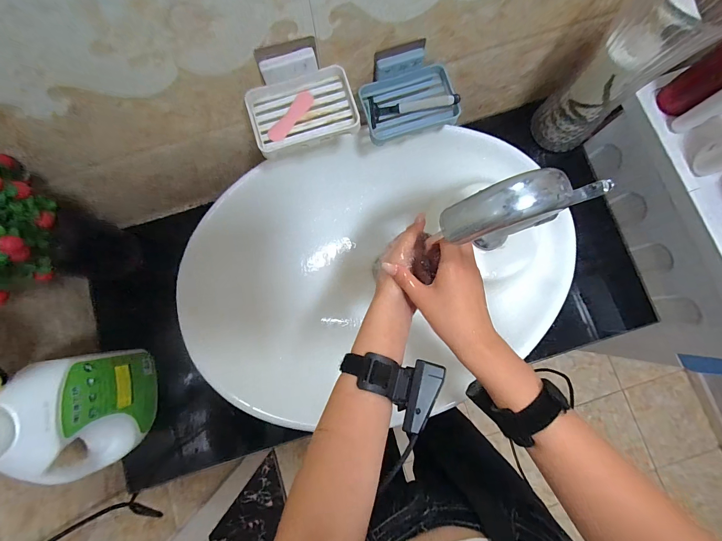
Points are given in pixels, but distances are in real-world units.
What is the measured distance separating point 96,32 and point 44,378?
1.280ft

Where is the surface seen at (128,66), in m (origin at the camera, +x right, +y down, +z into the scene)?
(-0.238, -0.208, 0.326)

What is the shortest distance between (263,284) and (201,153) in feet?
0.74

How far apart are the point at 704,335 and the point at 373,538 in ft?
2.02

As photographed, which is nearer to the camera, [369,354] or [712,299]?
[369,354]

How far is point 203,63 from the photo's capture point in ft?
1.13

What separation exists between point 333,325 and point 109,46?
0.45 meters

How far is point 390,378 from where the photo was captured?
1.017 feet

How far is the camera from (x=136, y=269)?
61.6 cm

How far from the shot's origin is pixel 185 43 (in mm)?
318

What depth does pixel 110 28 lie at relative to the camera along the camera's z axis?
11.38 inches

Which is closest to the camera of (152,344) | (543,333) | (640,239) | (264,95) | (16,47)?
(16,47)

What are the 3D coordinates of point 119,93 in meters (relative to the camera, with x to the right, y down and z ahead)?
(-0.263, -0.194, 0.349)

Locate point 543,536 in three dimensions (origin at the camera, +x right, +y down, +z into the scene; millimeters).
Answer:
(197, 288, 346)

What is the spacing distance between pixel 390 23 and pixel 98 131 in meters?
0.37

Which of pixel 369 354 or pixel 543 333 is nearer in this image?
pixel 369 354

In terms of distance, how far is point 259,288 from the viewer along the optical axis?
0.51m

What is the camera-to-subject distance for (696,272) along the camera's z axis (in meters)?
0.51

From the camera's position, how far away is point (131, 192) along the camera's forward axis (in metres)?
0.53

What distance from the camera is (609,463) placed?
258mm

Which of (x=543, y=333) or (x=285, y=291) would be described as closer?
(x=543, y=333)

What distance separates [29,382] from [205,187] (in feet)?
1.20

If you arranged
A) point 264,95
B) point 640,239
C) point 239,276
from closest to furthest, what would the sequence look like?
point 264,95 → point 239,276 → point 640,239
